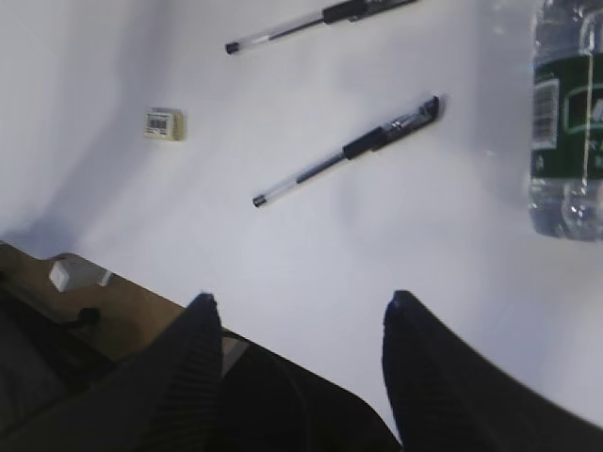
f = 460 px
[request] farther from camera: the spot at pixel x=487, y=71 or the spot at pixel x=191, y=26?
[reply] spot at pixel x=191, y=26
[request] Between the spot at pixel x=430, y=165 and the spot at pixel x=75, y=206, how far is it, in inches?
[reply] 13.8
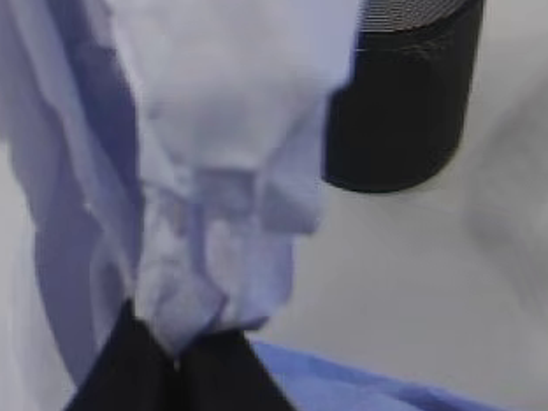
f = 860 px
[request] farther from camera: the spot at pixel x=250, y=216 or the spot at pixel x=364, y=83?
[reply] spot at pixel x=364, y=83
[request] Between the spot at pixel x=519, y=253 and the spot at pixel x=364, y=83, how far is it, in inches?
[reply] 3.9
